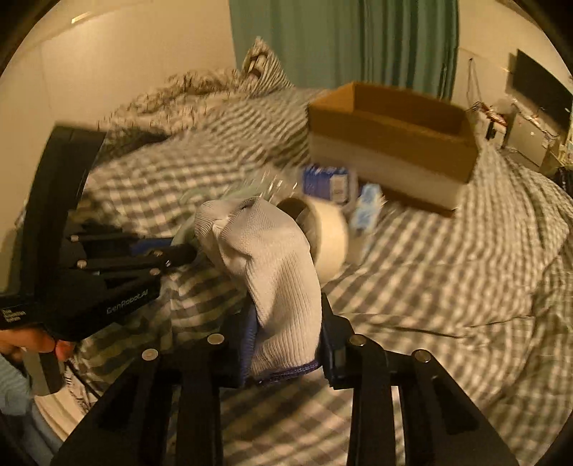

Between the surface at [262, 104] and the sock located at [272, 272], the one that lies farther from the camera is the surface at [262, 104].
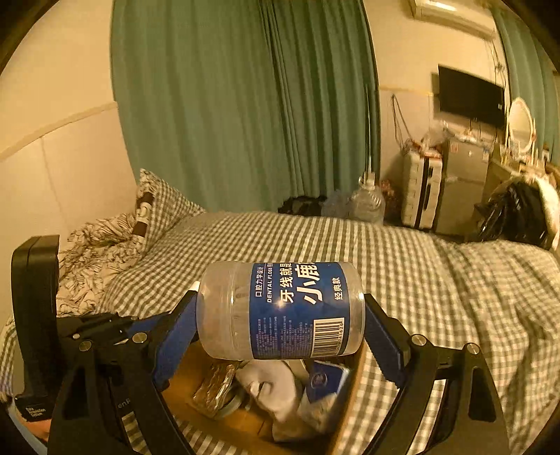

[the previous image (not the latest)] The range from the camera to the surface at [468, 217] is twenty-three centimetres.
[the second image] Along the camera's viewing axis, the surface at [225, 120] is one hundred seventeen centimetres out.
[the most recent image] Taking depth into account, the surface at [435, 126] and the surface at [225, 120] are one hundred seventy-one centimetres apart.
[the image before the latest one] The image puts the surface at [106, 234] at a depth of fourteen centimetres.
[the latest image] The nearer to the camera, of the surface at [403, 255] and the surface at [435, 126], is the surface at [403, 255].
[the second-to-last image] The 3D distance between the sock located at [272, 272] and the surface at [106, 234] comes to fourteen centimetres.
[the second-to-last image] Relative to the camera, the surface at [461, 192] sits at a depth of twenty centimetres.
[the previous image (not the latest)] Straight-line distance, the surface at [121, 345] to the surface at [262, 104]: fifty-six centimetres.
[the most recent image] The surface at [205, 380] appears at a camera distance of twenty-five centimetres.
